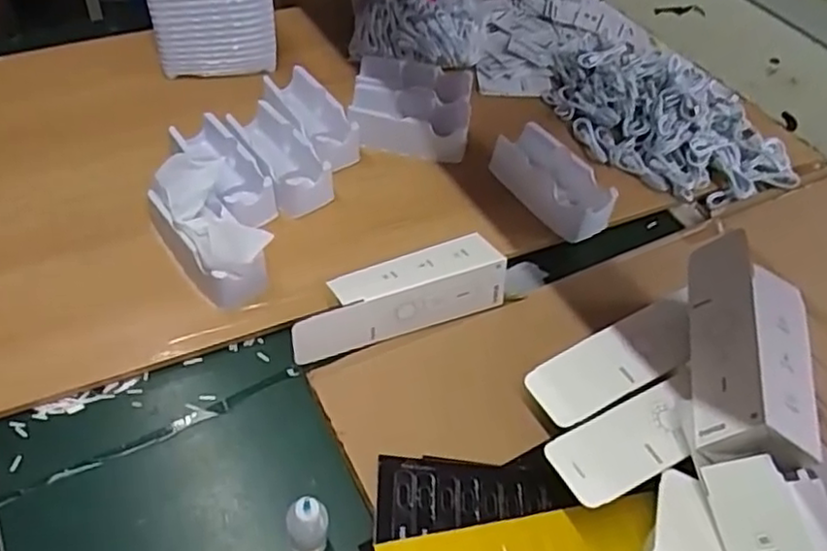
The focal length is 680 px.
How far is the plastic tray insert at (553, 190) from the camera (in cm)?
87.0
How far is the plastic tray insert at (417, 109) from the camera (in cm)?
95.8
